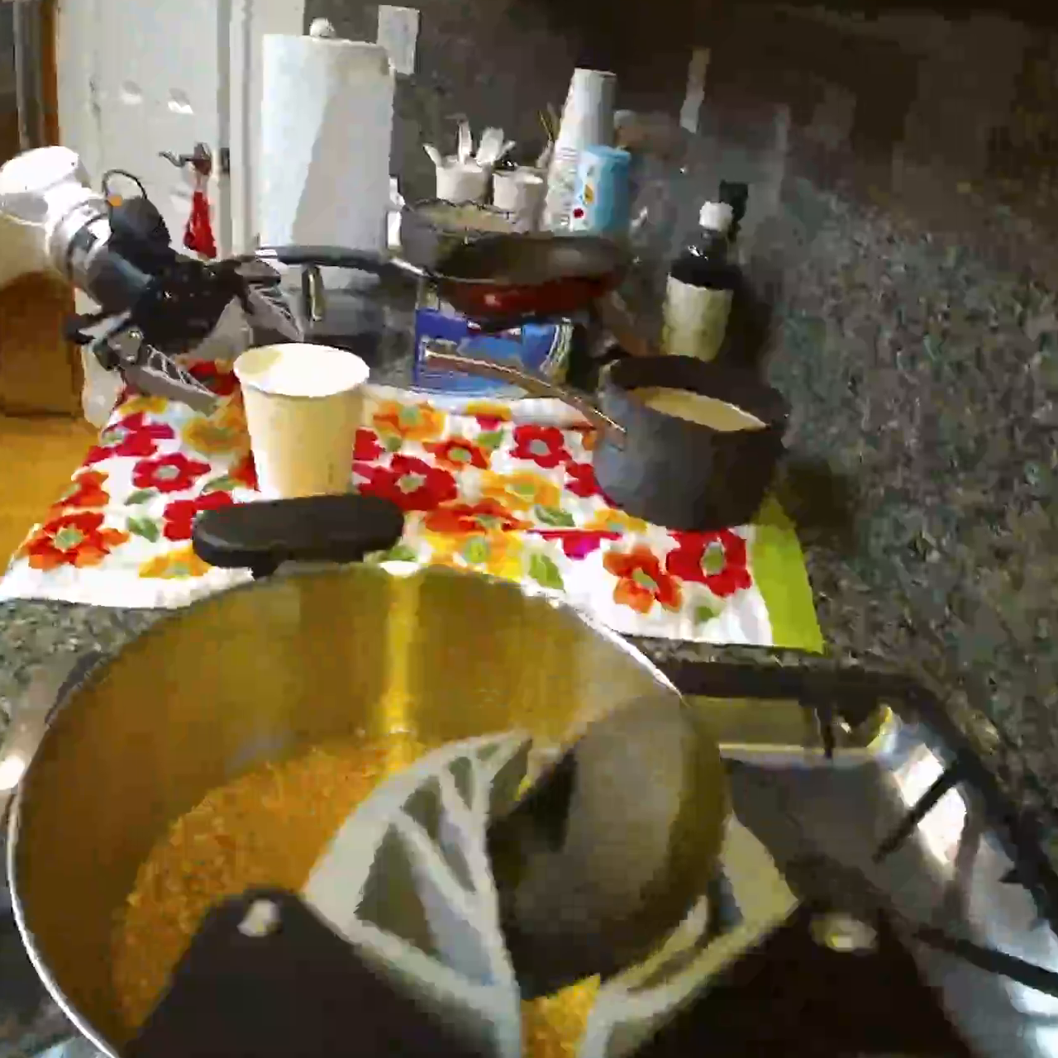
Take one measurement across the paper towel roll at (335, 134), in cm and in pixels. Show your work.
Physical span ≈ 14.8 cm
Endpoints: (260, 132), (390, 137)
Span in pixels = √((390 - 260)² + (137 - 132)²) = 130 px
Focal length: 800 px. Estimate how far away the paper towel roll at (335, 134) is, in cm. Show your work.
Depth = focal length × physical span / span in pixels = 800 × 14.8 / 130 = 91.1 cm
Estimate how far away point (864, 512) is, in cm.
65.9
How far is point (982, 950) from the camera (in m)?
0.324
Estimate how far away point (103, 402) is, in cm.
226.5
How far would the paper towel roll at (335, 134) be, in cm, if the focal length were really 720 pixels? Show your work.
Depth = focal length × physical span / span in pixels = 720 × 14.8 / 130 = 82.0 cm
